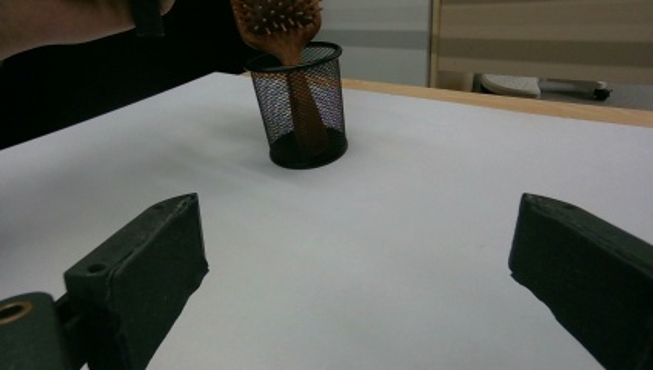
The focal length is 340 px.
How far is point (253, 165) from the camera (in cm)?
34.2
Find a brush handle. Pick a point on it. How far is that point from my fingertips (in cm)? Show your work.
Where the fingertips would meet: pixel (352, 204), depth ≈ 11.2 cm
Brush handle: pixel (311, 136), depth ≈ 30.9 cm
Forward = object depth − fingertip depth = 30.9 − 11.2 = 19.7 cm
Right of the fingertips ≈ -2.2 cm
Down from the fingertips ≈ -5.1 cm
Straight-line distance = √(forward² + right² + down²) = √(19.7² + (-2.2)² + (-5.1)²) = 20.5 cm
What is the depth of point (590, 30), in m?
1.084
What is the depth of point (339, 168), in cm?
31.8
